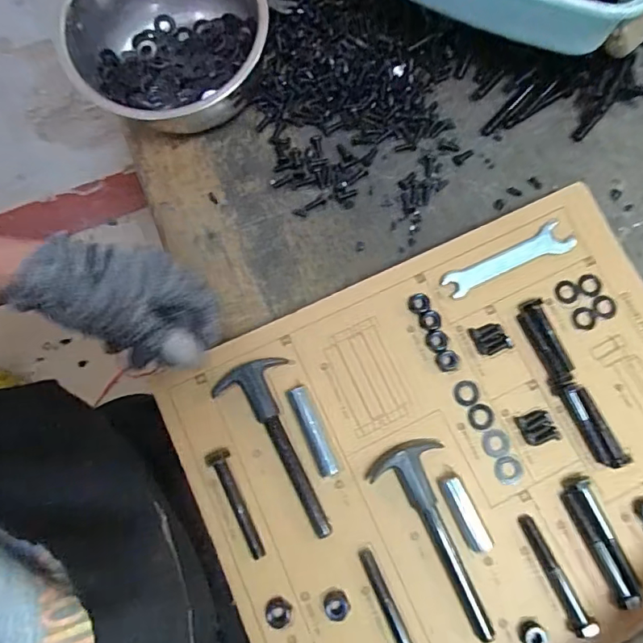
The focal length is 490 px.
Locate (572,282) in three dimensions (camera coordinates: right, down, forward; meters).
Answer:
(0.203, -0.032, 0.374)

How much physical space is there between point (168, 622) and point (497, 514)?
0.711 ft

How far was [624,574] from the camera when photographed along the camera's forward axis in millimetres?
305

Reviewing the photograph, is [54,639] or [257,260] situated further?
[257,260]

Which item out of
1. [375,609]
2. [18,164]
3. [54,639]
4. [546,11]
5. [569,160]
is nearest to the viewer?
[54,639]

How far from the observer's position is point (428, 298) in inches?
14.66

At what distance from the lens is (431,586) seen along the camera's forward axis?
0.327 metres

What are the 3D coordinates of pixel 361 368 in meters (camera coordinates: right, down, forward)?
(0.032, 0.035, 0.371)

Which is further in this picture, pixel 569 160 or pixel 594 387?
pixel 569 160

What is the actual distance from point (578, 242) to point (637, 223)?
9.0cm

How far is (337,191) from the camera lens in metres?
0.443

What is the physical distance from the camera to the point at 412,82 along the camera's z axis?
457 millimetres

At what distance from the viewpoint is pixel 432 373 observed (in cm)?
36.4

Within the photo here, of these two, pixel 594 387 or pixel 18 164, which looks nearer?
pixel 594 387

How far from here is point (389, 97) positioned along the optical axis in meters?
0.452

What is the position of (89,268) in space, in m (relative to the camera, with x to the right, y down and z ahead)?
(-0.145, -0.034, 0.329)

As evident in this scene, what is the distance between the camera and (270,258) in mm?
434

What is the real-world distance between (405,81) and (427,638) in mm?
456

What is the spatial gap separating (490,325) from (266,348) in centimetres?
17.2

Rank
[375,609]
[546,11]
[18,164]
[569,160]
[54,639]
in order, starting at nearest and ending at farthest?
[54,639] → [375,609] → [546,11] → [569,160] → [18,164]

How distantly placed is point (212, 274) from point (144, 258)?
8.9cm

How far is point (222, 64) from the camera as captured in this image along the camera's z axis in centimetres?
46.8

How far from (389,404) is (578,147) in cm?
30.7
